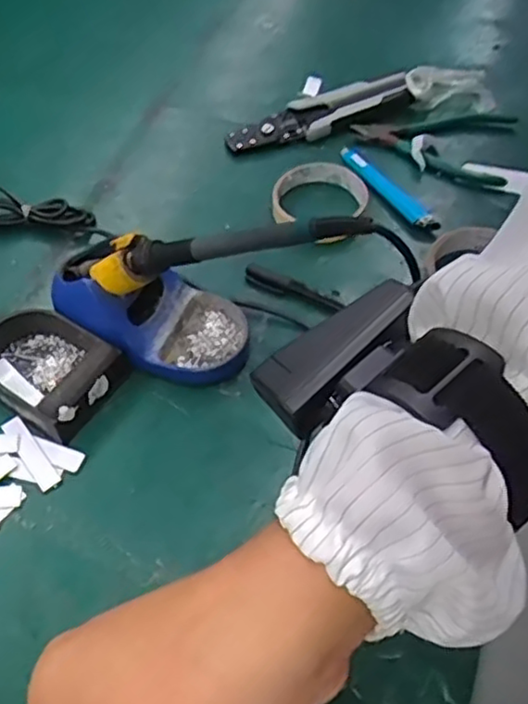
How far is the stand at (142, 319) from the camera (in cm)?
51.7
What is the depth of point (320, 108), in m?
0.664
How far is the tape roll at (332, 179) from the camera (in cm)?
61.5
